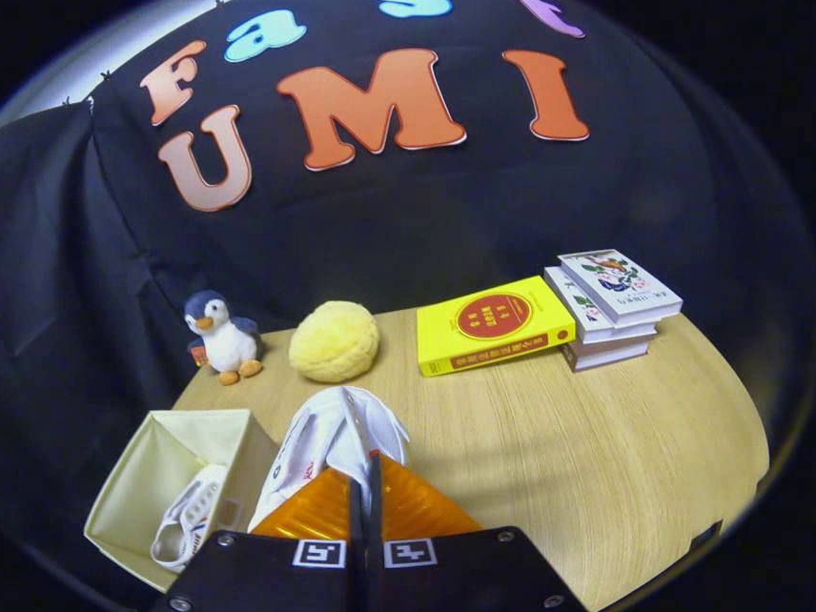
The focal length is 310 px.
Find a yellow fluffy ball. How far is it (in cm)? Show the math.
Position in the image: (336, 339)
Edges: (297, 329), (375, 355)
Size in the image = sqrt((375 - 297)^2 + (355 - 329)^2) = 82 px
Real size ≈ 14.2 cm
Depth = focal length * real size / size in the image = 310 * 14.2 / 82 = 53.7 cm
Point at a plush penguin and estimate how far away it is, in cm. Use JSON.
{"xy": [229, 339], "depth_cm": 61.2}
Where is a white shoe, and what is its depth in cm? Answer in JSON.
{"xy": [204, 482], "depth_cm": 35.5}
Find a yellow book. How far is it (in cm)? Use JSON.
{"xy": [509, 320], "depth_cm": 47.8}
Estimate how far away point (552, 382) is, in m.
0.41
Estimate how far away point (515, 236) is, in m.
0.61
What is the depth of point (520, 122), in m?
0.45
